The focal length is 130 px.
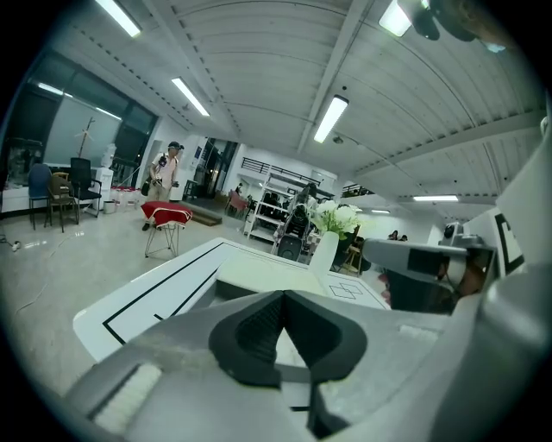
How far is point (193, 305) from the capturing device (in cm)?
15.2

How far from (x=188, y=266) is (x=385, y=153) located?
10.694ft

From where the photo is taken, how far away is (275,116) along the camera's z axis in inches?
84.53

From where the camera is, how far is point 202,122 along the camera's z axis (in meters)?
2.728

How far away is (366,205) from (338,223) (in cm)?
513.3

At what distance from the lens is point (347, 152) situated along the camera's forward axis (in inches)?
100.86

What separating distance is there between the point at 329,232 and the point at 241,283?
1.078ft

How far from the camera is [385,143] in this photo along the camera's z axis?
1.715m

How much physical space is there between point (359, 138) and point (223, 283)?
2912mm

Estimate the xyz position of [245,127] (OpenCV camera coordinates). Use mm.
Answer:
(-841, -2493, 2828)

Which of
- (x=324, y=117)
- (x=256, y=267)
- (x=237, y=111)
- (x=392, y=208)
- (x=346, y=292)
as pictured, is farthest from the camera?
(x=392, y=208)

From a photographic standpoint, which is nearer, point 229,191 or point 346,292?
point 346,292

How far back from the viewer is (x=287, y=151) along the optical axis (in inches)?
129.50

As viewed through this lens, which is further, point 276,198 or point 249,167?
point 249,167

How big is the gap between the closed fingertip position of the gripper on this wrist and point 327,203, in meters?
0.360

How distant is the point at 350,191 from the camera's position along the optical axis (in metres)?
4.802

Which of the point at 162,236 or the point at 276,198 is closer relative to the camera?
the point at 162,236

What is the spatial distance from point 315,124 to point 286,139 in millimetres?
1205

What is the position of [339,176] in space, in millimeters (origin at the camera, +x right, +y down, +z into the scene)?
(1718, -1353, 3343)

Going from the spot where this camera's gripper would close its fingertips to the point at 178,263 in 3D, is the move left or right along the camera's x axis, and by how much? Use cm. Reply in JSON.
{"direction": "left", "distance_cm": 28.3}

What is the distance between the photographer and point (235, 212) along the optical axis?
4696mm

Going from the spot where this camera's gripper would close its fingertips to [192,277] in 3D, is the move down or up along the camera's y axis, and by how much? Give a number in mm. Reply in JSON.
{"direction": "down", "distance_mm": 77}

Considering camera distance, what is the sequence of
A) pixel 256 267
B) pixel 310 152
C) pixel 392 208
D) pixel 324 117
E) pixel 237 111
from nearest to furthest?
pixel 256 267 < pixel 324 117 < pixel 237 111 < pixel 310 152 < pixel 392 208

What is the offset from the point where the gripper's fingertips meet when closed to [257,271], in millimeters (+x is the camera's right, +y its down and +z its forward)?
(-53, 50, 164)

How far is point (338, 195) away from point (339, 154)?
114.0 cm

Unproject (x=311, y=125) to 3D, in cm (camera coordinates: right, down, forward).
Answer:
(57.6, -170.4, 188.6)

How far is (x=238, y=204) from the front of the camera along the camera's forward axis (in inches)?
168.16
